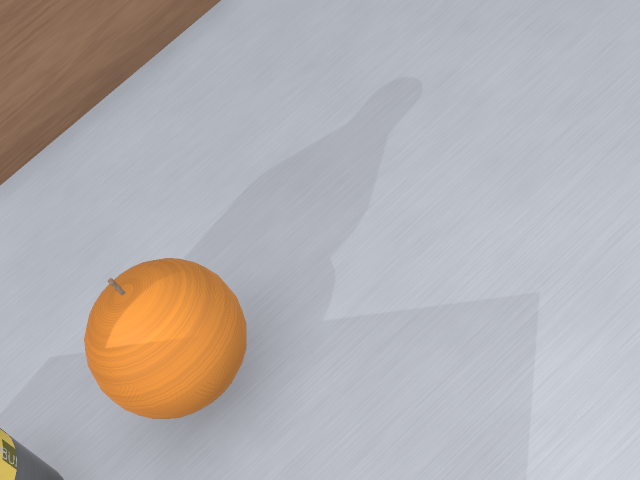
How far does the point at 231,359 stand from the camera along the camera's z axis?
435 mm

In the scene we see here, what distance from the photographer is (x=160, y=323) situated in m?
0.42

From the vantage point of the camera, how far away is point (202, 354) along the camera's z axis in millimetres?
421

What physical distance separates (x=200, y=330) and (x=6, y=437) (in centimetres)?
11.4

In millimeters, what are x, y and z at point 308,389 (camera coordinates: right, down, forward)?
(-5, 71, 437)

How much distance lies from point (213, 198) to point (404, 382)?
0.22 meters

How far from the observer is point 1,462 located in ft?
1.40

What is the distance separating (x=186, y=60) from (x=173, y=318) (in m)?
0.36

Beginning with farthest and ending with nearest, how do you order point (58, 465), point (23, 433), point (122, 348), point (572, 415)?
point (23, 433)
point (58, 465)
point (122, 348)
point (572, 415)

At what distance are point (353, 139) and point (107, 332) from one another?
0.20m

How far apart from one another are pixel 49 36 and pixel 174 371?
1.282ft

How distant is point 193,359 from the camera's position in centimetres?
41.8

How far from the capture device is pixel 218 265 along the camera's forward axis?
532mm

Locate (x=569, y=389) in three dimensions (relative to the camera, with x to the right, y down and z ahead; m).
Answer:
(0.100, 0.060, 0.370)

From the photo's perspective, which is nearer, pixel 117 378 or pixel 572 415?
pixel 572 415

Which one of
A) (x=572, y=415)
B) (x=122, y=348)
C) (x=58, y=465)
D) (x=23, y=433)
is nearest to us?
(x=572, y=415)

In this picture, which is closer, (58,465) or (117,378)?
(117,378)

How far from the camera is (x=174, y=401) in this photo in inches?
16.72

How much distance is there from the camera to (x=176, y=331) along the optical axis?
41.6 cm

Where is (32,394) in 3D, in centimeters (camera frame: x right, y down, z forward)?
(-16.6, 8.9, 53.6)

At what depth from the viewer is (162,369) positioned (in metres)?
0.41

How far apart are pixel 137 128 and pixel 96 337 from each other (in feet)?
0.96

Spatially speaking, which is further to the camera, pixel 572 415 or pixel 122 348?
pixel 122 348
